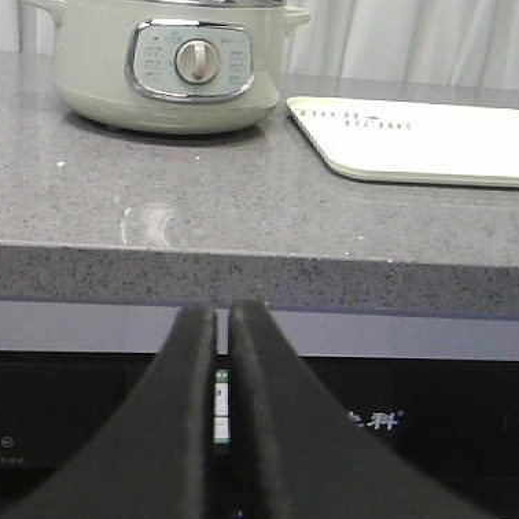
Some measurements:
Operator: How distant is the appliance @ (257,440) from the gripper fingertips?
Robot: About 3.9 cm straight-line.
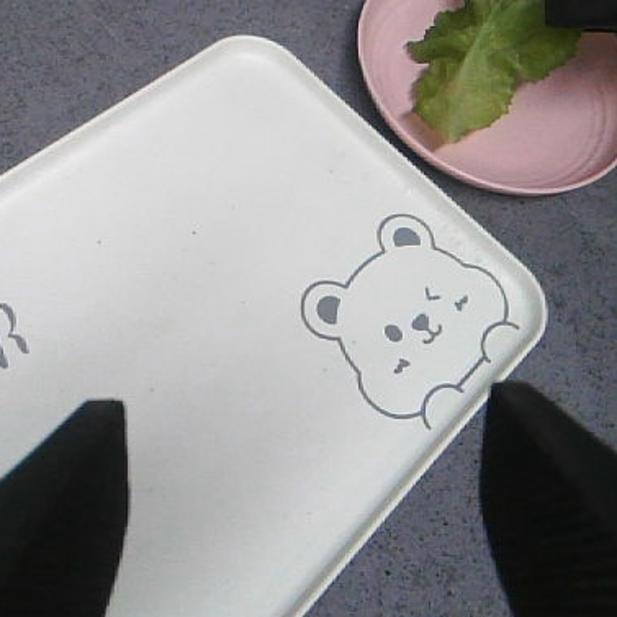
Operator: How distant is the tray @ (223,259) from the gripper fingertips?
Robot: About 33.8 cm straight-line.
